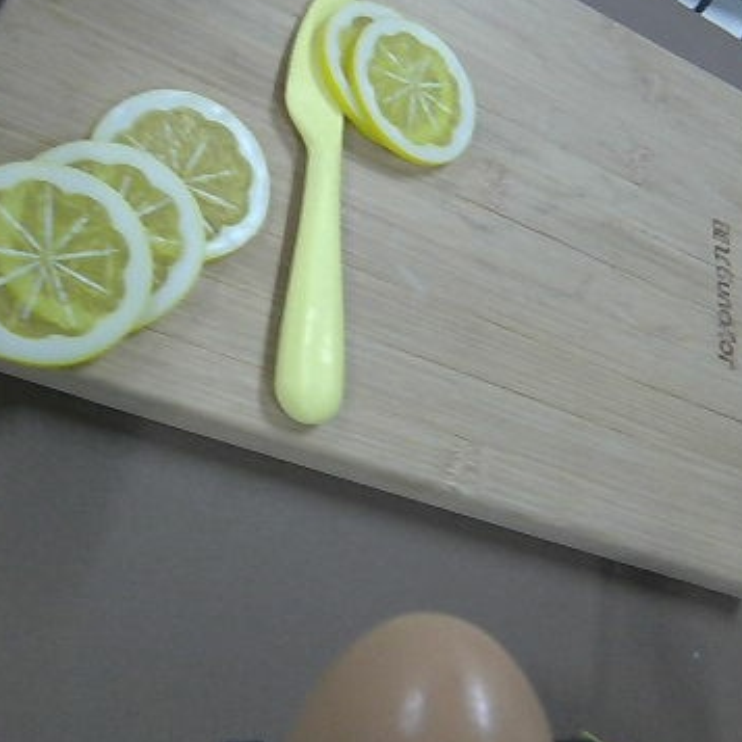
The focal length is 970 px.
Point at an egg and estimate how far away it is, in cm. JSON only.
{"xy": [425, 691], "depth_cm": 15.5}
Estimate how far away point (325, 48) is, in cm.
33.2
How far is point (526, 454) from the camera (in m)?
0.323
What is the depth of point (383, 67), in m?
0.341
